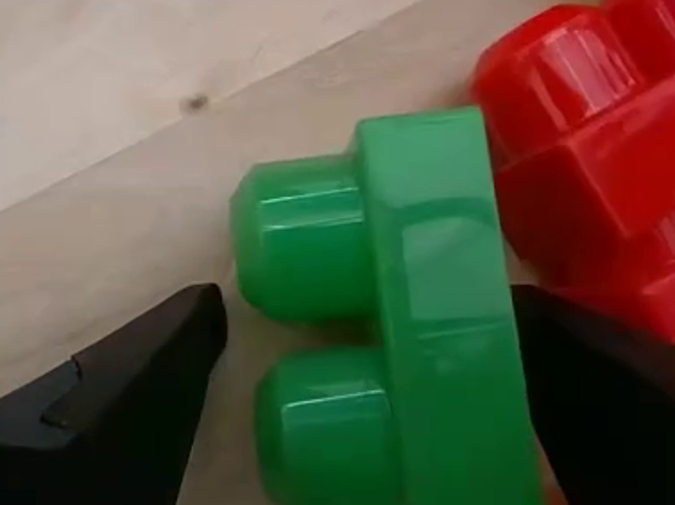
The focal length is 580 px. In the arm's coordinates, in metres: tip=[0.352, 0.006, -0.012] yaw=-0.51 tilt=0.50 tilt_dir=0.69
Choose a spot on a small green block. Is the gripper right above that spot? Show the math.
Small green block: pixel (410, 333)
Going straight down, the gripper lands at: (352, 315)
Offset right in the picture ≈ -0.002 m
Offset up in the picture ≈ 0.000 m
Picture right, in the arm's axes = (cos(yaw), sin(yaw)) = (cos(-0.51), sin(-0.51)) = (0.873, -0.488)
Picture up, in the arm's axes = (-sin(yaw), cos(yaw)) = (0.488, 0.873)
Move = offset right × picture right + offset up × picture up = -0.002 × (0.873, -0.488) + 0.000 × (0.488, 0.873) = (-0.002, 0.001) m
Target = tip + move = (0.352, 0.006) + (-0.002, 0.001) = (0.350, 0.007) m
Length of the move = √((-0.002)² + 0.001²) = 0.002 m
Lined up (within 0.02 m)? 0.002 < 0.02, so yes
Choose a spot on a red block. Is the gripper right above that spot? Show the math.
Red block: pixel (668, 120)
Going straight down, the gripper lands at: (352, 315)
Offset right in the picture ≈ 0.041 m
Offset up in the picture ≈ 0.030 m
Picture right, in the arm's axes = (cos(yaw), sin(yaw)) = (cos(-0.51), sin(-0.51)) = (0.873, -0.488)
Picture up, in the arm's axes = (-sin(yaw), cos(yaw)) = (0.488, 0.873)
Move = offset right × picture right + offset up × picture up = 0.041 × (0.873, -0.488) + 0.030 × (0.488, 0.873) = (0.050, 0.006) m
Target = tip + move = (0.352, 0.006) + (0.050, 0.006) = (0.402, 0.012) m
Length of the move = √(0.050² + 0.006²) = 0.050 m
Lined up (within 0.02 m)? 0.050 ≥ 0.02, so no
